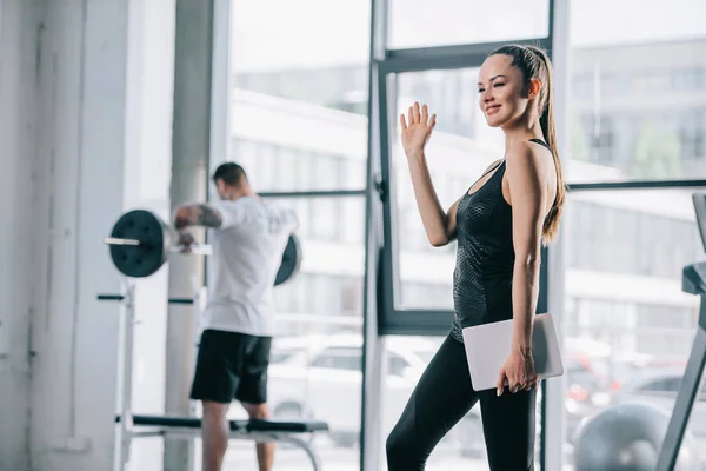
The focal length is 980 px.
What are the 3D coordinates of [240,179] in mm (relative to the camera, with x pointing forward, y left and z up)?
(3902, 446, 222)

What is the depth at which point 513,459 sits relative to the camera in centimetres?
188

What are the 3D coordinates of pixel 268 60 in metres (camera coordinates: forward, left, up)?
(4.68, 0.40, 0.83)

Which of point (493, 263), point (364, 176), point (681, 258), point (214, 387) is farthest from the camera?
point (681, 258)

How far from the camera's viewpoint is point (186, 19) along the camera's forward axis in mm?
4766

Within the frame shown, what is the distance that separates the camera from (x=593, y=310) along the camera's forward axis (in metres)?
9.60

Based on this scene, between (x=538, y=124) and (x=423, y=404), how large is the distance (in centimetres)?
62

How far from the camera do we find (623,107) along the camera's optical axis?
13.5ft

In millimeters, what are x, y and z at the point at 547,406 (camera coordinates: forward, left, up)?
(3951, -783, -688)

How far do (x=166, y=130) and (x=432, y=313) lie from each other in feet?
5.07

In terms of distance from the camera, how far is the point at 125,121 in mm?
4488

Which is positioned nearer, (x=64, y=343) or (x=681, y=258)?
(x=64, y=343)

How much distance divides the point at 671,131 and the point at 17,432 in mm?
3176

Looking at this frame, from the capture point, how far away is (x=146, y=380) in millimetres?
4492

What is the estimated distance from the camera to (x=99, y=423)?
4434mm

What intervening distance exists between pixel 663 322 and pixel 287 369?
5.56 m

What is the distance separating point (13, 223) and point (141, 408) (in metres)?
1.05

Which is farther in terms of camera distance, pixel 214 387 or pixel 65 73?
pixel 65 73

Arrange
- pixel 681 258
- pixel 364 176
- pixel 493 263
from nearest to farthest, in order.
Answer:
pixel 493 263 → pixel 364 176 → pixel 681 258

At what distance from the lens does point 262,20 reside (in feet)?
15.5

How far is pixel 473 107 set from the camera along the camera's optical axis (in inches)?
166

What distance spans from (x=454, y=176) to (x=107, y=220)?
1599mm

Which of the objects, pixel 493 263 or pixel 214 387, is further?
pixel 214 387
